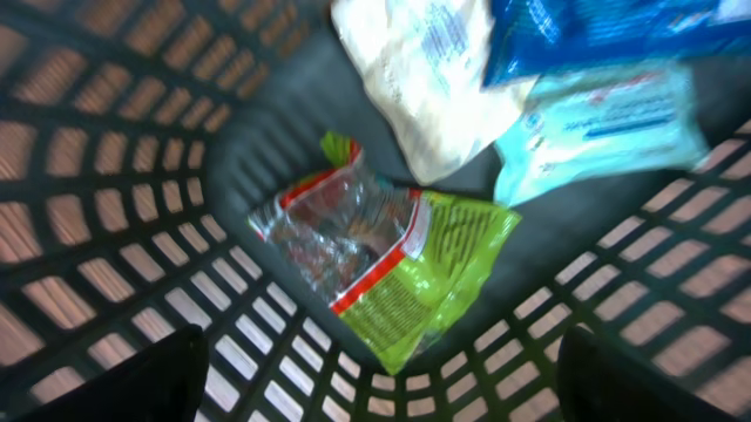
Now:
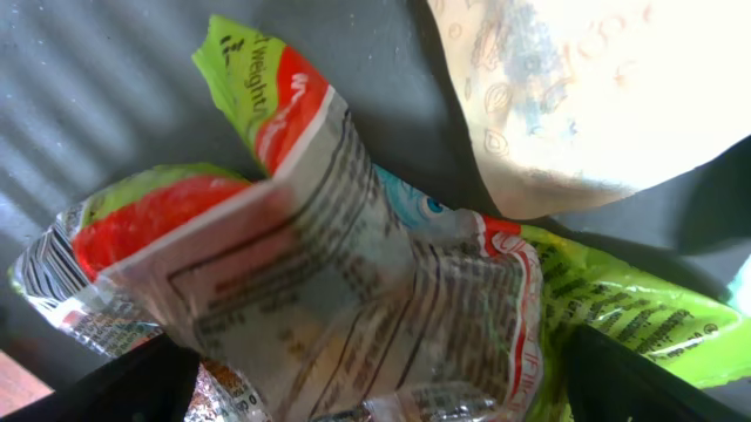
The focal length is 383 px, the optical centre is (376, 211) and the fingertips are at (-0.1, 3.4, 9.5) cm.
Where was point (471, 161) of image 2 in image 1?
[408, 165]
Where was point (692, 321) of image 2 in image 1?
[483, 214]
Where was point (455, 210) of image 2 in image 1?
[401, 187]
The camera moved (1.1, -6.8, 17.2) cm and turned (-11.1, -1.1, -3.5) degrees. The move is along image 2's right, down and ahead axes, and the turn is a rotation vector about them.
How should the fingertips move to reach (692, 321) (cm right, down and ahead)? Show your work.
Match in image 1: (483, 214)
Lens distortion: small
With the camera's turn undone = (483, 214) rotated by (11.1, 1.1, 3.5) degrees = (495, 146)
Parallax in x = 495 - 692 = -197 px
Pixels from centre = 495 - 376 = 119 px
Depth = (focal length · move right - pixels from centre · move ahead) / parallax = (383 · 1.1 - 119 · 17.2) / (-197) = (421.3 - 2046.8) / (-197) = -1625.5 / (-197) = 8.3 cm
Right of the camera = (x - centre x) · depth / focal length = (692 - 376) · 8.3 / 383 = 6.8 cm
Down from the camera = (y - centre y) · depth / focal length = (321 - 211) · 8.3 / 383 = 2.4 cm
Offset = (right, down, depth) - fingertips = (6.8, 2.4, 8.3) - (-0.1, 3.4, 9.5) = (6.9, -1.0, -1.2) cm
Between the fingers? no
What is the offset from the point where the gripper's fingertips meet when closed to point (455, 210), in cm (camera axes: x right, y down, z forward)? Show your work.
Match in image 1: (401, 187)
Lens distortion: small
With the camera's turn undone = (401, 187) rotated by (11.1, 1.1, 3.5) degrees = (413, 112)
Parallax in y = 112 - 210 = -98 px
Pixels from centre = 112 - 211 = -99 px
Depth = (focal length · move down - pixels from centre · move ahead) / parallax = (383 · (-6.8) - (-99) · 17.2) / (-98) = (-2604.4 - (-1702.8)) / (-98) = -901.6 / (-98) = 9.2 cm
Right of the camera = (x - centre x) · depth / focal length = (455 - 376) · 9.2 / 383 = 1.9 cm
Down from the camera = (y - centre y) · depth / focal length = (210 - 211) · 9.2 / 383 = 0.0 cm
Offset = (right, down, depth) - fingertips = (1.9, 0.0, 9.2) - (-0.1, 3.4, 9.5) = (2.0, -3.4, -0.3) cm
Between the fingers? no
